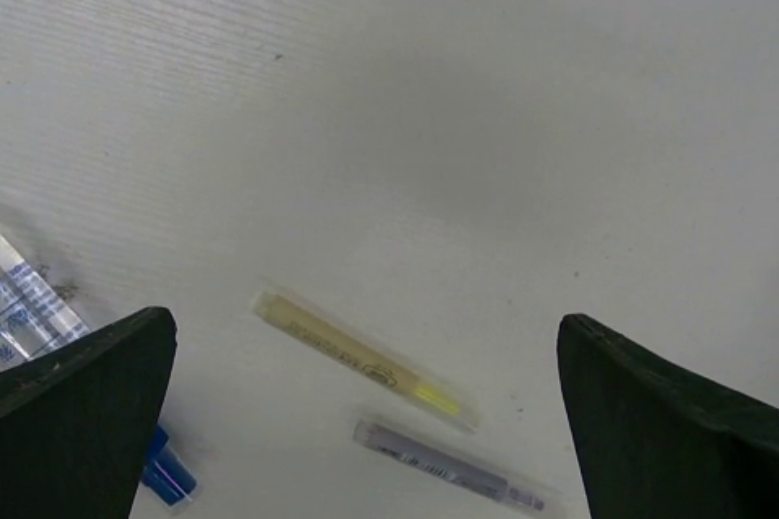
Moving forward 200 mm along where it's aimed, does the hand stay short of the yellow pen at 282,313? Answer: no
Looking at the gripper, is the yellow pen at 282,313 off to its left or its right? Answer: left
